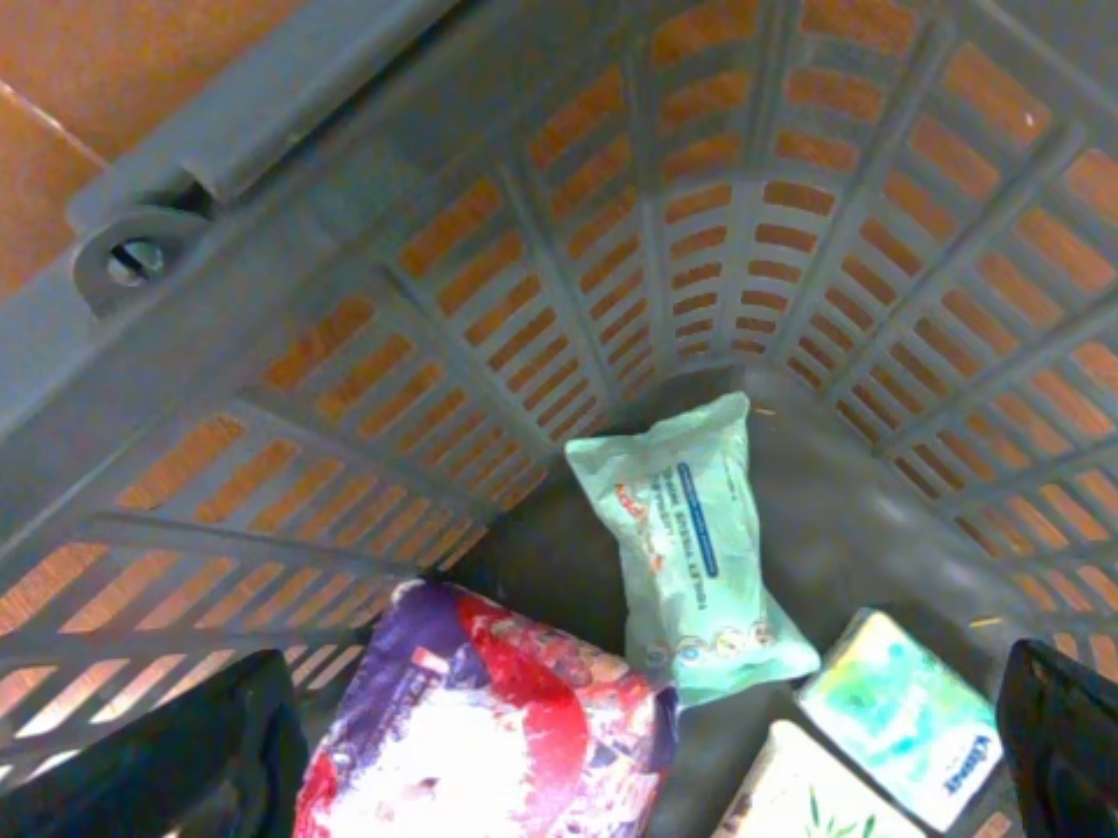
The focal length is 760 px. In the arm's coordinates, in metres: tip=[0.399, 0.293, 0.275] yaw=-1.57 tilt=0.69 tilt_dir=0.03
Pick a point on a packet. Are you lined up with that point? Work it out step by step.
Packet: pixel (711, 631)
Spot straight below the gripper: (663, 627)
Error right in the image ~ 0.019 m
Error up in the image ~ -0.001 m
Image right, in the arm's axes = (cos(yaw), sin(yaw)) = (cos(-1.57), sin(-1.57)) = (0.001, -1.000)
Image up, in the arm's axes = (-sin(yaw), cos(yaw)) = (1.000, 0.001)
Move = error right * image right + error up * image up = 0.019 * (0.001, -1.000) + (-0.001) * (1.000, 0.001) = (-0.001, -0.019) m
Goal = tip + move = (0.399, 0.293) + (-0.001, -0.019) = (0.398, 0.274) m
Distance to move = sqrt((-0.001)**2 + (-0.019)**2) = 0.019 m
Lined up (within 0.02 m)? 0.019 < 0.02, so yes
